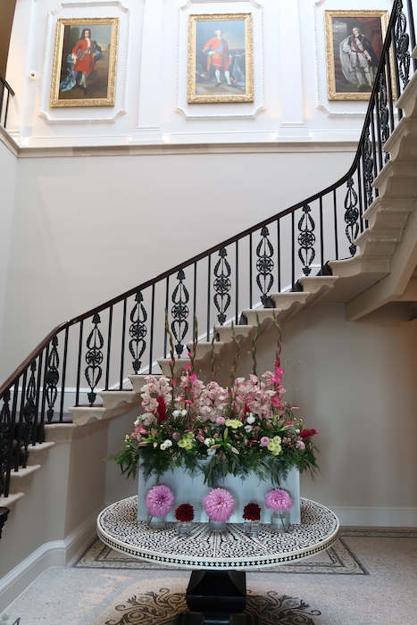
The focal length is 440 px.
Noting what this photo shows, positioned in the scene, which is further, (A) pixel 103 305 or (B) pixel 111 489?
(B) pixel 111 489

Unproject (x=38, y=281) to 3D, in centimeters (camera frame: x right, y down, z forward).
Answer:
(-218, -40, 568)

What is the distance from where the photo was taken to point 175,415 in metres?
2.30

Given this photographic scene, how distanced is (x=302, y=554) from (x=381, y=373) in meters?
3.63

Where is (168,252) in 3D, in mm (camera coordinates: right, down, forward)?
(-515, -773, 5668)

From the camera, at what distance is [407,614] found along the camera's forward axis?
288cm

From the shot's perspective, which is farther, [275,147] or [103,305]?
[275,147]

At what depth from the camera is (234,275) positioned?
556cm

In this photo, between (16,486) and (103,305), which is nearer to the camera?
(16,486)

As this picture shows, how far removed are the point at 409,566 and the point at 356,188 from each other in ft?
13.3

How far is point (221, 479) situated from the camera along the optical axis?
7.46 ft

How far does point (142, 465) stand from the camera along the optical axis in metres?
2.28

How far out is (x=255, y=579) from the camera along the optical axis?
3.42m

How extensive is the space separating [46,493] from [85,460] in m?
0.62

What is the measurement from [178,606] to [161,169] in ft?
16.1

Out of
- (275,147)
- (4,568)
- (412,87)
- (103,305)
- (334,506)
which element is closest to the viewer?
(412,87)

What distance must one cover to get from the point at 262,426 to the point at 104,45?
21.2 ft

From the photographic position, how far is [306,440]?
2416 mm

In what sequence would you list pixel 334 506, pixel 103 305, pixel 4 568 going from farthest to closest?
pixel 334 506, pixel 103 305, pixel 4 568

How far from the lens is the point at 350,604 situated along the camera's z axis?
3.02 meters

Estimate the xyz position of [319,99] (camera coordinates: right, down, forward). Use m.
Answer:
(1.55, -2.99, 6.20)

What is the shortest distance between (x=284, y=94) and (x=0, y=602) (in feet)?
21.0

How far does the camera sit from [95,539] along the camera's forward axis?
4309mm
